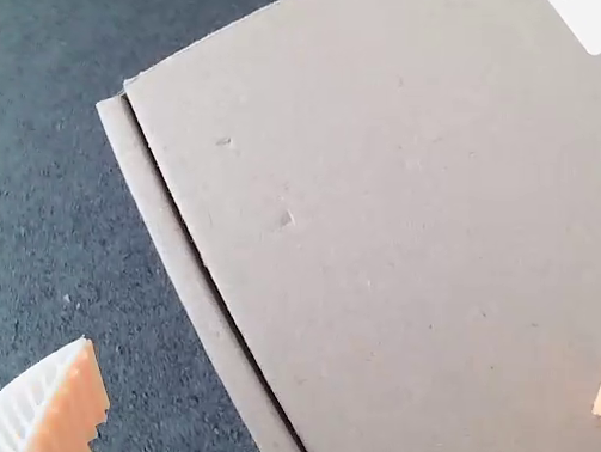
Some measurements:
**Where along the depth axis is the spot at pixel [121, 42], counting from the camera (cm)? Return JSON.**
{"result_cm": 25.1}

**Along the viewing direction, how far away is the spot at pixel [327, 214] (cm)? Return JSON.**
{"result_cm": 12.3}

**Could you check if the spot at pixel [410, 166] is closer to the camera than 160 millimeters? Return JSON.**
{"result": true}

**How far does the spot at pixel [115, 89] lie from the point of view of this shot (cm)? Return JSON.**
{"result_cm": 24.3}

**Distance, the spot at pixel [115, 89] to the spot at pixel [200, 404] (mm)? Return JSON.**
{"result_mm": 125}

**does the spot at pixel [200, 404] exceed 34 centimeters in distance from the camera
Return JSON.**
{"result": false}

